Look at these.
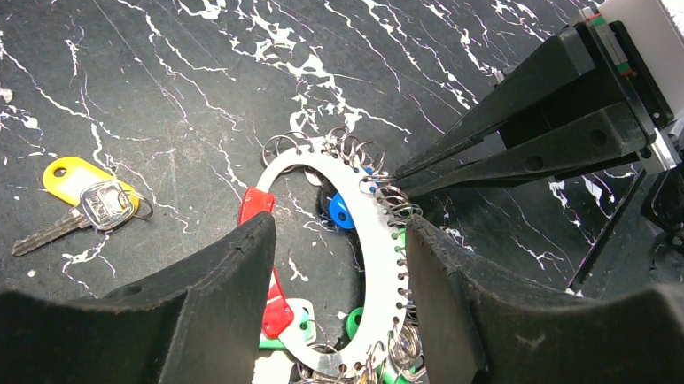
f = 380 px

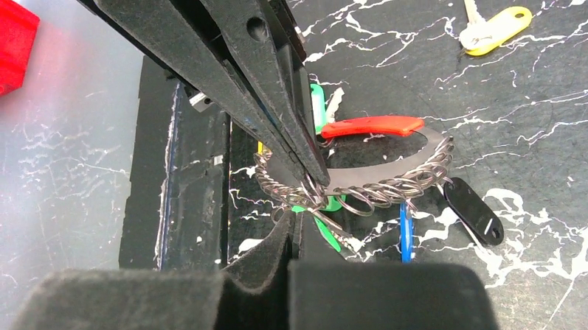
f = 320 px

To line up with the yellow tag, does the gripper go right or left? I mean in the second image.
Right.

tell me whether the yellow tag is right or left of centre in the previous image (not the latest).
Left.

